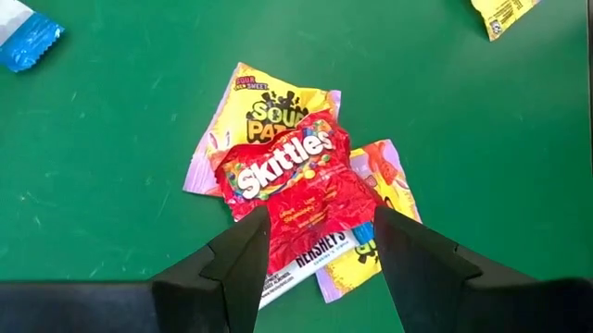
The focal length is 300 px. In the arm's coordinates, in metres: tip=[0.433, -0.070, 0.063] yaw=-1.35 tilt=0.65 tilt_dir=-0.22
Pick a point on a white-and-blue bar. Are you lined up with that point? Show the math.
White-and-blue bar: pixel (310, 259)
Going straight down, the gripper lands at: (291, 226)
Offset right in the picture ~ 0.015 m
Offset up in the picture ~ -0.017 m
Picture right, in the arm's axes = (cos(yaw), sin(yaw)) = (cos(-1.35), sin(-1.35)) = (0.219, -0.976)
Picture up, in the arm's axes = (-sin(yaw), cos(yaw)) = (0.976, 0.219)
Move = offset right * picture right + offset up * picture up = 0.015 * (0.219, -0.976) + (-0.017) * (0.976, 0.219) = (-0.013, -0.018) m
New position = tip + move = (0.433, -0.070) + (-0.013, -0.018) = (0.420, -0.088) m
Length of the move = sqrt((-0.013)**2 + (-0.018)**2) = 0.022 m
Lined up (within 0.02 m)? 0.022 >= 0.02, so no
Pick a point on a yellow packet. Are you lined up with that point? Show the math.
Yellow packet: pixel (264, 106)
Going straight down, the gripper lands at: (291, 226)
Offset right in the picture ~ -0.014 m
Offset up in the picture ~ 0.068 m
Picture right, in the arm's axes = (cos(yaw), sin(yaw)) = (cos(-1.35), sin(-1.35)) = (0.219, -0.976)
Picture up, in the arm's axes = (-sin(yaw), cos(yaw)) = (0.976, 0.219)
Move = offset right * picture right + offset up * picture up = -0.014 * (0.219, -0.976) + 0.068 * (0.976, 0.219) = (0.063, 0.029) m
New position = tip + move = (0.433, -0.070) + (0.063, 0.029) = (0.496, -0.041) m
Length of the move = sqrt(0.063**2 + 0.029**2) = 0.069 m
Lined up (within 0.02 m)? 0.069 >= 0.02, so no
